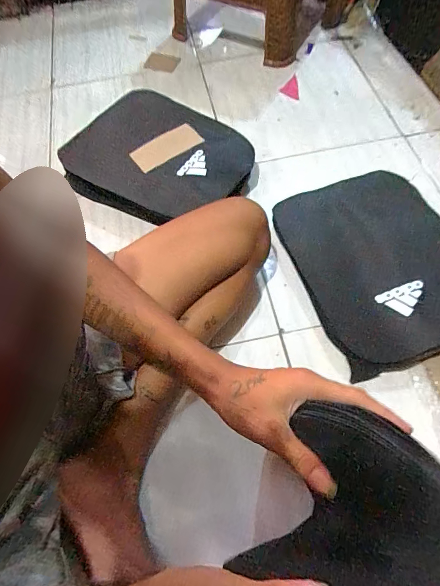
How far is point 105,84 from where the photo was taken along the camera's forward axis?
94.7 centimetres

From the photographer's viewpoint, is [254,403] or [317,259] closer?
[254,403]

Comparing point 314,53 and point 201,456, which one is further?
point 314,53

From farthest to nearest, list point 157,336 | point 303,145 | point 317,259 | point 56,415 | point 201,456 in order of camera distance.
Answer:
point 303,145
point 317,259
point 201,456
point 56,415
point 157,336

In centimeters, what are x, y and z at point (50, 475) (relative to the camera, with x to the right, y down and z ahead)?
(-20.7, 22.3, 44.4)

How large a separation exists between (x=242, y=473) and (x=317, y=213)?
0.47m

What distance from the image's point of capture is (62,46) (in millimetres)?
1076

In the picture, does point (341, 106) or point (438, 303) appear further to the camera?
point (341, 106)

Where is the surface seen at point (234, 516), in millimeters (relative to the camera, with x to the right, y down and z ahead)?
(22, 330, 537)

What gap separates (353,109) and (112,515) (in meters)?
0.97

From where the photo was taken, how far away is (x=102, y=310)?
0.37 m

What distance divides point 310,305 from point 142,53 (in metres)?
0.88

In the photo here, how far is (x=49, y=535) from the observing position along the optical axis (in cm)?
41.9

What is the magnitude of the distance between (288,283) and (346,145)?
0.40 m

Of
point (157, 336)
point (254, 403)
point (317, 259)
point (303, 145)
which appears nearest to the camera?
point (254, 403)

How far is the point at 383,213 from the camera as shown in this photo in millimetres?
671

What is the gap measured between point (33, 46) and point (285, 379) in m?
1.20

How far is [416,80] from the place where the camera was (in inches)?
35.84

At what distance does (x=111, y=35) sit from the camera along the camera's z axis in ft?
3.42

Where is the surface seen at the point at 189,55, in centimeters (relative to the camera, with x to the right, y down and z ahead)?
(-8.6, -66.4, 101.6)

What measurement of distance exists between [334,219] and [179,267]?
319 millimetres

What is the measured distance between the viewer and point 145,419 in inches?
20.44

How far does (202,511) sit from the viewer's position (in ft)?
1.78
